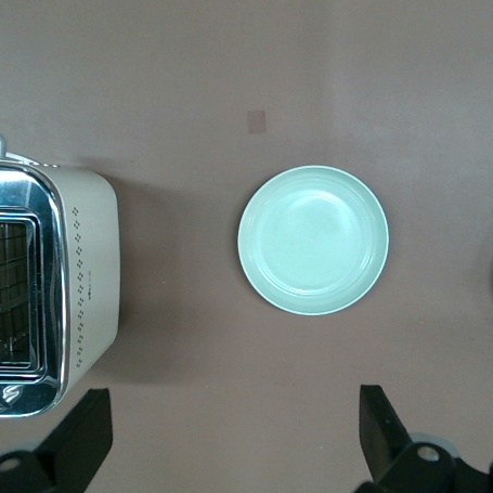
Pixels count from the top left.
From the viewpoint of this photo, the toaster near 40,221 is 0.382 metres away.
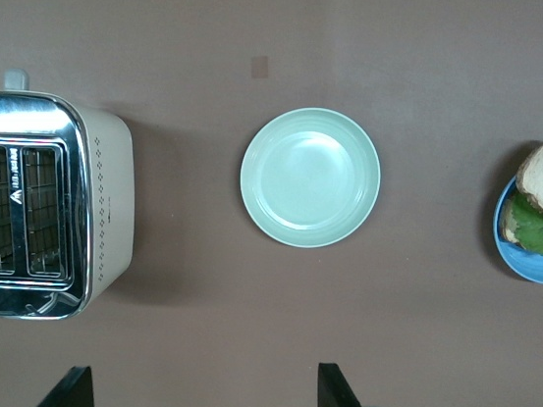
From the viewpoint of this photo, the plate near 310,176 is 0.557 metres away.
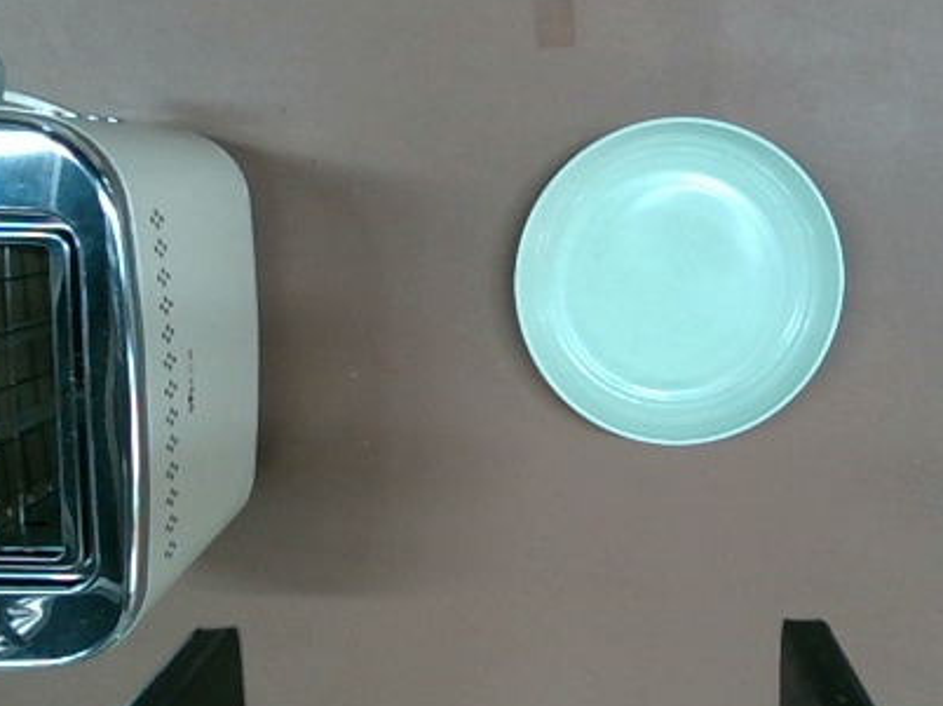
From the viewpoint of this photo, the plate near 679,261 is 0.562 metres away.
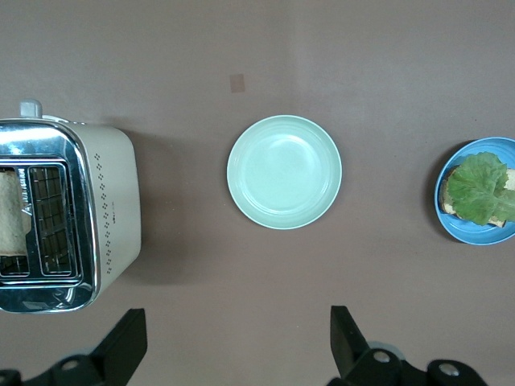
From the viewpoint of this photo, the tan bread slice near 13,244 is 0.385 metres away.
